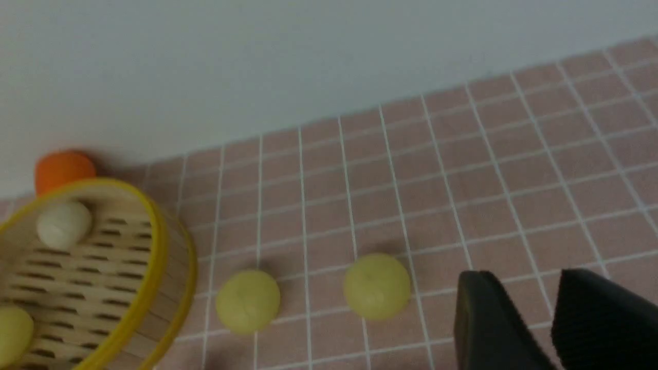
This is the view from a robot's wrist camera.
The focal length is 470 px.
Estimate how far from the lens the surface at 245,227 is. In metres, please. Digits only. Answer: 0.491
Please tell me the depth of the surface at 291,262 as seen from the camera. In metres, please. Digits only. Answer: 0.450
What depth does the camera see the surface at 476,207 at? In metres, please. Digits only. Answer: 0.430
Please tell me the depth of the surface at 69,186 as seen from the camera. In metres, please. Digits only. Answer: 0.493
Of the surface at 181,343 and the surface at 92,213, is the latter farther from the camera? Write 1 for yes and 0 for no. Answer: 1
Where along the depth axis is the surface at 61,120, counting from the camera? In metres, please. Digits only. Answer: 0.526
